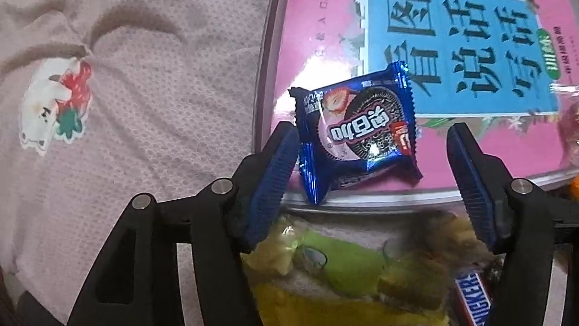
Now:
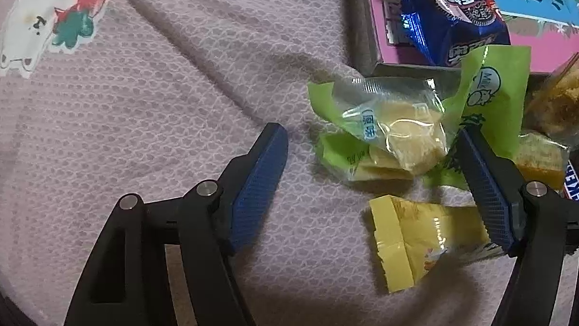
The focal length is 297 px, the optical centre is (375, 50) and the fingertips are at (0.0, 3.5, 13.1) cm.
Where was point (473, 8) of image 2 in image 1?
[368, 139]
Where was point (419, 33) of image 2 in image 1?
[310, 167]
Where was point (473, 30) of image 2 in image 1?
[361, 166]
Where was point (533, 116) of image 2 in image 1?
[426, 240]
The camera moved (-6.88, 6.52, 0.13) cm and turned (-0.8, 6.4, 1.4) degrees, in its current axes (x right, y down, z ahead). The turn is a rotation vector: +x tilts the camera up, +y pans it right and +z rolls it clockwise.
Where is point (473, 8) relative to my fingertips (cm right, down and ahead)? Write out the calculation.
In image 1: (368, 139)
Lens distortion: small
Without the rotation = (368, 139) rotated by (0.8, -6.4, -1.4) degrees = (337, 136)
Parallax in x = 337 − 473 = -136 px
Pixels from centre = 337 − 375 = -38 px
Depth = (focal length × move right − pixels from centre × move ahead) / parallax = (297 × (-6.88) − (-38) × 0.13) / (-136) = (-2043.36 − (-4.94)) / (-136) = -2038.42 / (-136) = 15.0 cm
Right of the camera ≈ 5.2 cm
Down from the camera ≈ -2.2 cm
Offset = (right, down, depth) − fingertips = (5.2, -2.2, 15.0) − (0.0, 3.5, 13.1) = (5.2, -5.7, 1.9) cm
Between the fingers? no
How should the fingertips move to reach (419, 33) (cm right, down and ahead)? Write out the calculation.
In image 1: (310, 167)
Lens distortion: small
Without the rotation = (310, 167) rotated by (0.8, -6.4, -1.4) degrees = (278, 168)
Parallax in x = 278 − 419 = -141 px
Pixels from centre = 278 − 375 = -97 px
Depth = (focal length × move right − pixels from centre × move ahead) / parallax = (297 × (-6.88) − (-97) × 0.13) / (-141) = (-2043.36 − (-12.61)) / (-141) = -2030.75 / (-141) = 14.4 cm
Right of the camera = (x − centre x) × depth / focal length = (419 − 375) × 14.4 / 297 = 2.1 cm
Down from the camera = (y − centre y) × depth / focal length = (33 − 50) × 14.4 / 297 = -0.8 cm
Offset = (right, down, depth) − fingertips = (2.1, -0.8, 14.4) − (0.0, 3.5, 13.1) = (2.1, -4.3, 1.3) cm
Between the fingers? no
